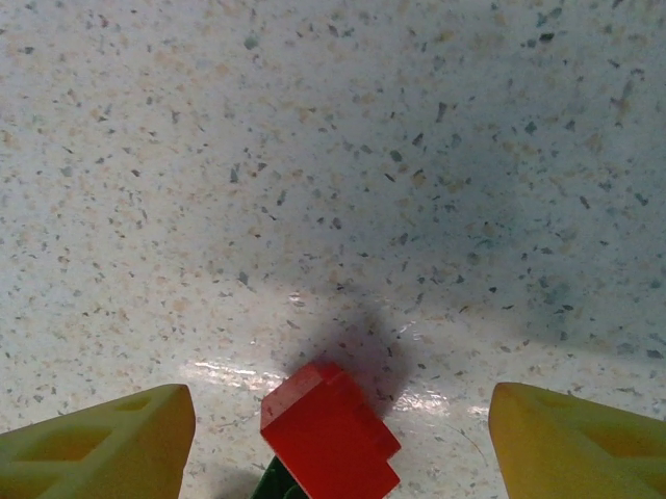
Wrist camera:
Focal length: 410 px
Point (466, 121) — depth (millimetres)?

Around 102 millimetres.

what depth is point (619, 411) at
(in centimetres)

Around 7.4 centimetres.

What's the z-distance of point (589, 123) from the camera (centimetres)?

Around 9.5 centimetres.

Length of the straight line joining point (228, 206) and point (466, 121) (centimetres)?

Around 7.1 centimetres.

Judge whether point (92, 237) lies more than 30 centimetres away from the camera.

No.

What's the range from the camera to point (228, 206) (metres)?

Around 0.123 metres.

